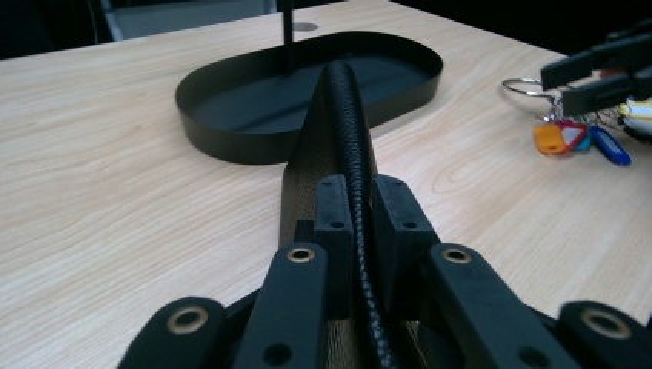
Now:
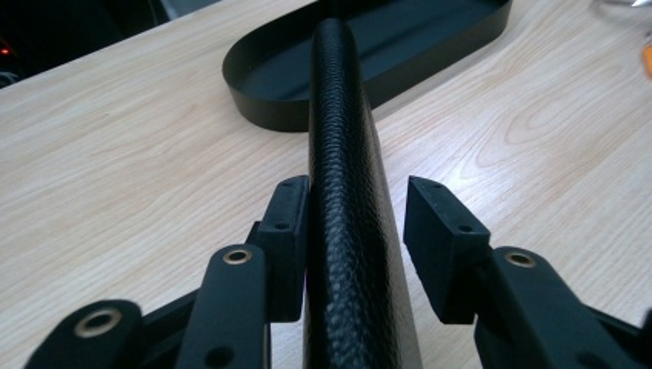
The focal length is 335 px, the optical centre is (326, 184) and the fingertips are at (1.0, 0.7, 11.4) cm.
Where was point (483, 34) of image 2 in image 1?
[415, 99]
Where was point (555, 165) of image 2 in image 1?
[471, 214]
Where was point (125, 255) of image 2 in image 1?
[38, 276]
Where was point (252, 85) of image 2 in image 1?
[204, 114]
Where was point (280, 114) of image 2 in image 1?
[231, 145]
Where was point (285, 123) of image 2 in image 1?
[235, 154]
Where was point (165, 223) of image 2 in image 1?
[92, 243]
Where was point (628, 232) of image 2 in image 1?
[523, 273]
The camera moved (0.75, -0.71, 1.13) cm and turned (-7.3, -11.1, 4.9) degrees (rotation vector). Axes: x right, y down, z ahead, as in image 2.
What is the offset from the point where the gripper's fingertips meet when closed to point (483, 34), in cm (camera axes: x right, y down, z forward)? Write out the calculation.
In image 1: (415, 99)
Lens distortion: small
With the camera's turn undone = (415, 99) rotated by (7.3, 11.1, -4.9) degrees = (484, 32)
Shift in y = 32 − 34 = -2 px, too small to triangulate
Estimated depth ≈ 29.3 cm
Right of the camera ≈ 13.9 cm
Down from the camera ≈ -13.3 cm
Offset = (right, down, depth) − fingertips = (13.9, -13.3, 29.3) − (1.0, 0.7, 11.4) = (12.9, -14.0, 17.9) cm
Between the fingers? no
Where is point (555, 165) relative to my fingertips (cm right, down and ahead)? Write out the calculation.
In image 1: (471, 214)
Lens distortion: small
With the camera's turn undone = (471, 214) rotated by (7.3, 11.1, -4.9) degrees = (557, 155)
Shift in y = 155 − 165 = -10 px
Pixels from centre = 155 − 184 = -29 px
Depth = (focal length × move down − pixels from centre × move ahead) / shift = (335 × (-0.71) − (-29) × 1.13) / (-10) = (-237.85 − (-32.77)) / (-10) = -205.08 / (-10) = 20.5 cm
Right of the camera ≈ 14.2 cm
Down from the camera ≈ -1.2 cm
Offset = (right, down, depth) − fingertips = (14.2, -1.2, 20.5) − (1.0, 0.7, 11.4) = (13.2, -1.9, 9.1) cm
Between the fingers? no
